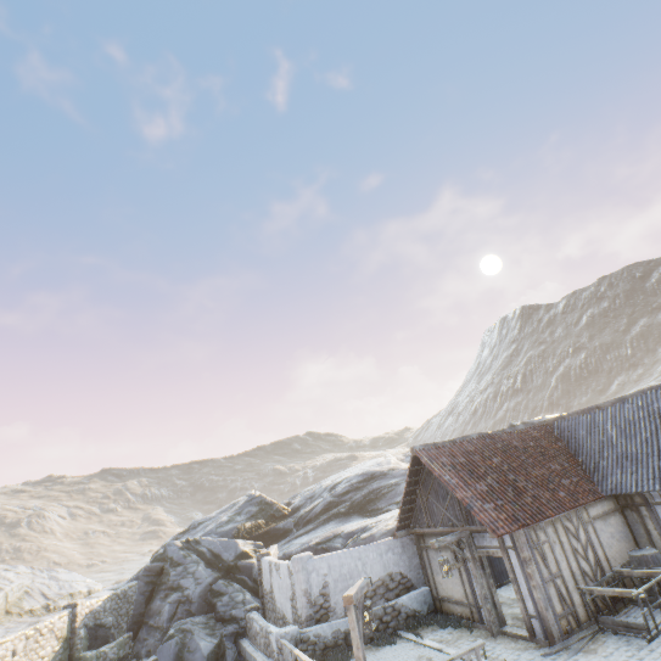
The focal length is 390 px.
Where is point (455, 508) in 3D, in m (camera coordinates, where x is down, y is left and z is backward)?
(6.31, -4.52, -14.02)

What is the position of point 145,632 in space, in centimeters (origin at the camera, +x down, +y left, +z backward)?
(1573, 956, -2184)

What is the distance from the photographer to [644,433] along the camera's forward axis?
1358cm

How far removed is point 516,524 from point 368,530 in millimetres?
11952

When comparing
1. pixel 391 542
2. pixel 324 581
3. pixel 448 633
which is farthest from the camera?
pixel 391 542

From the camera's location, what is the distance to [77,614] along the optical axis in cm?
1951

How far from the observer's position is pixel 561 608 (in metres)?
11.4

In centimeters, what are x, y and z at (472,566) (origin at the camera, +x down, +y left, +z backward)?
(792, -484, -1330)

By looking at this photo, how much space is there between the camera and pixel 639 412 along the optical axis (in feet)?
46.7

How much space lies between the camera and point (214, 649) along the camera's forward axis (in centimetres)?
1898

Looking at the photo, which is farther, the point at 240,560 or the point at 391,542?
the point at 240,560

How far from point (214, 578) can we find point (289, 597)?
24.4ft

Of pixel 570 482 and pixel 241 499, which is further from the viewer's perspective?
pixel 241 499

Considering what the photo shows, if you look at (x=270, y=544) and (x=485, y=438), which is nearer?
(x=485, y=438)

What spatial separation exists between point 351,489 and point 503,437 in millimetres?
17499

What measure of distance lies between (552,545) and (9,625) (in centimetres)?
2604

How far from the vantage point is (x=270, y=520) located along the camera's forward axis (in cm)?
3143

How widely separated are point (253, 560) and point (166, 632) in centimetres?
494

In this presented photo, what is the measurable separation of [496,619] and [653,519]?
6358mm

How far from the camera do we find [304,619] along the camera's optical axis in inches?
595

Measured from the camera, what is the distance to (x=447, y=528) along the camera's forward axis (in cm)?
1439

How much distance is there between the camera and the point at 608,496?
44.7 feet

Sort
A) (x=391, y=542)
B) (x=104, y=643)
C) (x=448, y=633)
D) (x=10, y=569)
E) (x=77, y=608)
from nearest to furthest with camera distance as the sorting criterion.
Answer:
(x=448, y=633), (x=391, y=542), (x=77, y=608), (x=104, y=643), (x=10, y=569)
